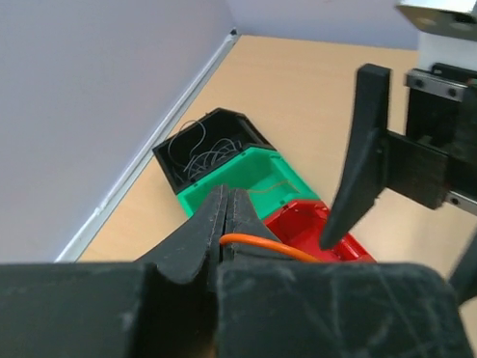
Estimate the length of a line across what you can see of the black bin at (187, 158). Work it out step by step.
True size: about 17.4 cm
Edges: (162, 167), (252, 125)
Size in pixels = sqrt((252 - 162)^2 + (167 - 125)^2) = 99 px
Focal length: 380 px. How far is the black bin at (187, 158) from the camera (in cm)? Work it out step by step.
Depth = focal length * true size / size in pixels = 380 * 17.4 / 99 = 66.8 cm
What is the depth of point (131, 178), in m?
0.746
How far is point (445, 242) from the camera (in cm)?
50.9
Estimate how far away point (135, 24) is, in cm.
69.6
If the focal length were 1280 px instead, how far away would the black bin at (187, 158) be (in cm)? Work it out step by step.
Depth = focal length * true size / size in pixels = 1280 * 17.4 / 99 = 225.0 cm
